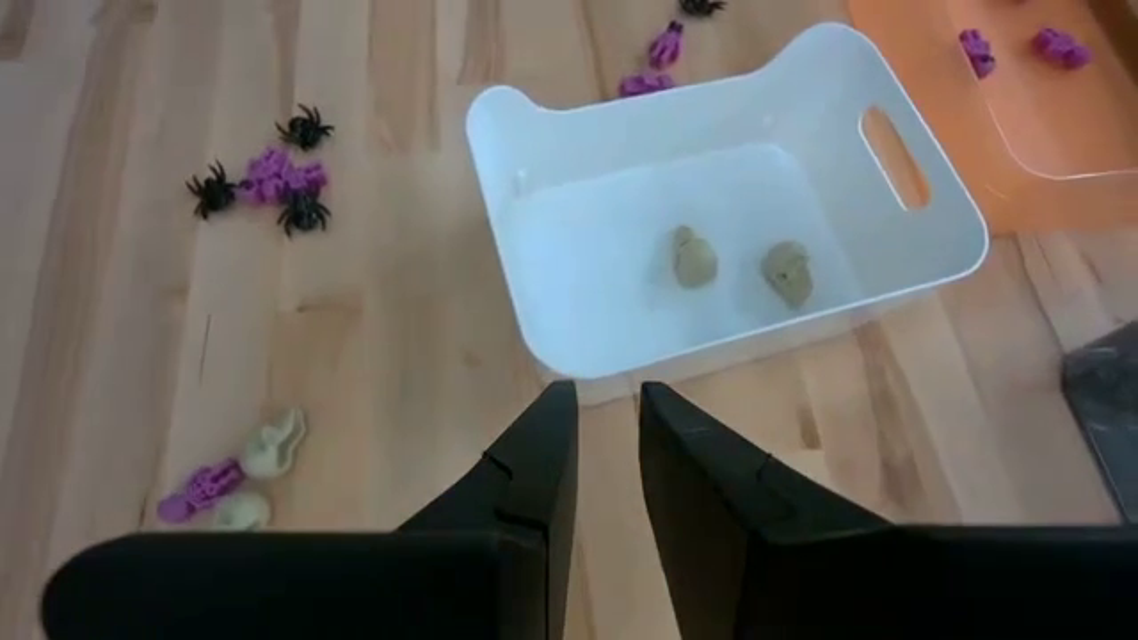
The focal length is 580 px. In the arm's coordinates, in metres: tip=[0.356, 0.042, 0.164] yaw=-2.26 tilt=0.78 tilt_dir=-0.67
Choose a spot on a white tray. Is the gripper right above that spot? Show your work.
White tray: at (536, 162)
Going straight down, the gripper lands at: (595, 508)
Offset right in the picture ≈ -0.029 m
Offset up in the picture ≈ 0.166 m
Picture right, in the arm's axes = (cos(yaw), sin(yaw)) = (cos(-2.26), sin(-2.26)) = (-0.636, -0.772)
Picture up, in the arm's axes = (-sin(yaw), cos(yaw)) = (0.772, -0.636)
Move = offset right * picture right + offset up * picture up = -0.029 * (-0.636, -0.772) + 0.166 * (0.772, -0.636) = (0.147, -0.083) m
Goal = tip + move = (0.356, 0.042) + (0.147, -0.083) = (0.503, -0.041) m
Length of the move = sqrt(0.147^2 + (-0.083)^2) = 0.169 m
Lined up (within 0.02 m)? 0.169 >= 0.02, so no
